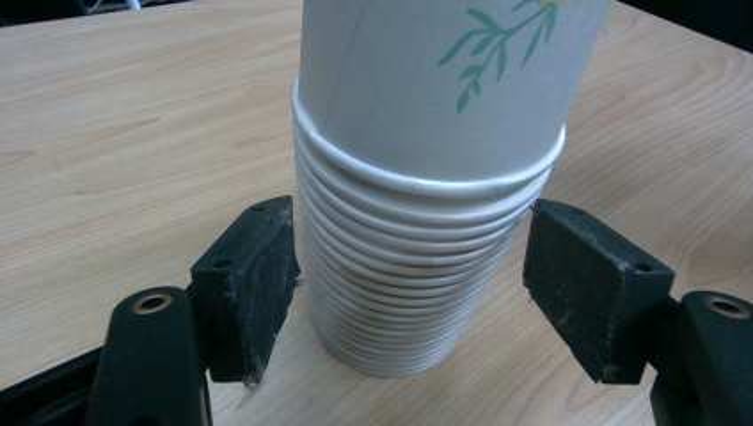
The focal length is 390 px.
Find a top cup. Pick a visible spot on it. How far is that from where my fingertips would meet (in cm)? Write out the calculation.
Where the fingertips would meet: pixel (409, 239), depth ≈ 11.4 cm
Top cup: pixel (437, 84), depth ≈ 7.1 cm
Forward = object depth − fingertip depth = 7.1 − 11.4 = -4.3 cm
Right of the fingertips ≈ 0.2 cm
Down from the fingertips ≈ -3.1 cm
Total distance = √(forward² + right² + down²) = √((-4.3)² + 0.2² + (-3.1)²) = 5.3 cm
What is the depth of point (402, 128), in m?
0.08
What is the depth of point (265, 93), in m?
0.29
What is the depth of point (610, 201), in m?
0.24
